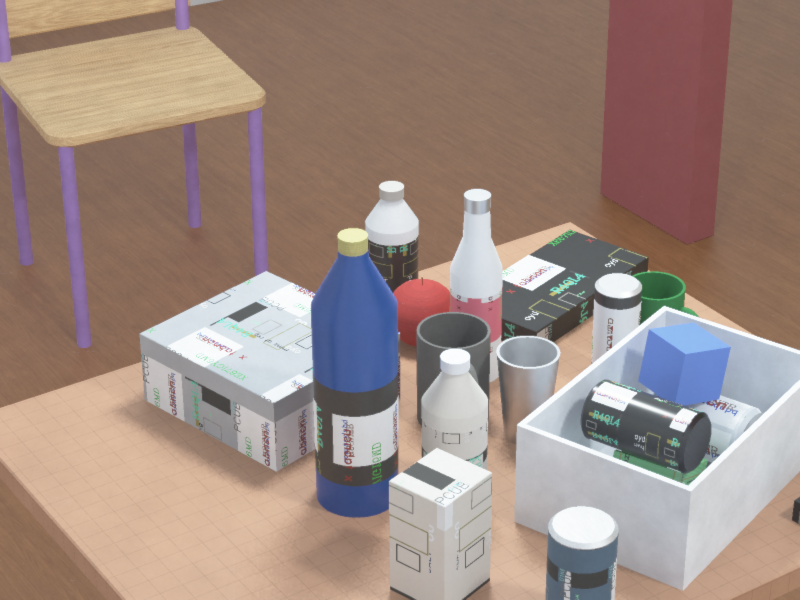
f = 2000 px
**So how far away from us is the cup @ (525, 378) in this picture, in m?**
2.16 metres

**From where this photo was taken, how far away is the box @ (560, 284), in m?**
2.47 metres

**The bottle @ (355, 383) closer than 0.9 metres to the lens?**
no

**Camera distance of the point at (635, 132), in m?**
4.32 metres

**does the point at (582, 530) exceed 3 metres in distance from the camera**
no

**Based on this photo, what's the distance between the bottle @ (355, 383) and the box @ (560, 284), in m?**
0.52 metres

